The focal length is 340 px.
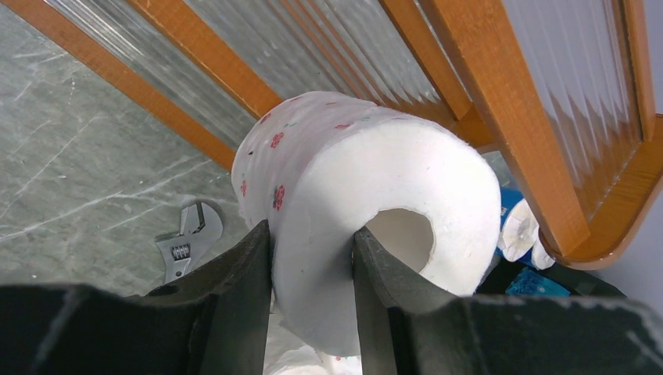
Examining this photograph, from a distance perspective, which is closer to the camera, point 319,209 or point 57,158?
point 319,209

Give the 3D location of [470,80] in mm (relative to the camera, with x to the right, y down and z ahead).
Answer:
(48, -38, 117)

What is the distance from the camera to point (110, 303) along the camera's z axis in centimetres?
3.9

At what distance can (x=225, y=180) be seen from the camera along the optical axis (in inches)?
14.88

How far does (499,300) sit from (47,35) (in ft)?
1.14

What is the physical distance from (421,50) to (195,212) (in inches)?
10.58

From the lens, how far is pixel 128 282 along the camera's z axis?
35.4 centimetres

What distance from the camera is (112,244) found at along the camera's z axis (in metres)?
0.34

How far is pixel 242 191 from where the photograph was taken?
202 mm

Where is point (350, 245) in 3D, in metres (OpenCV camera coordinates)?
(0.008, 0.021, 0.129)

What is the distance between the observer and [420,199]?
0.14 m

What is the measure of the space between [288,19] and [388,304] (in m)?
0.37

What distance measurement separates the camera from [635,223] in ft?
0.59

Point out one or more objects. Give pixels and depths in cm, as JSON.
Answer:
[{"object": "orange-brown shelf", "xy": [485, 87], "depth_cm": 11.8}]

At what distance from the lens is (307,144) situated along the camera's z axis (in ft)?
0.43

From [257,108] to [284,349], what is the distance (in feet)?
0.96

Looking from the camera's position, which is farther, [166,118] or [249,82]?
[166,118]

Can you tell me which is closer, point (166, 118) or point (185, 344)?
point (185, 344)
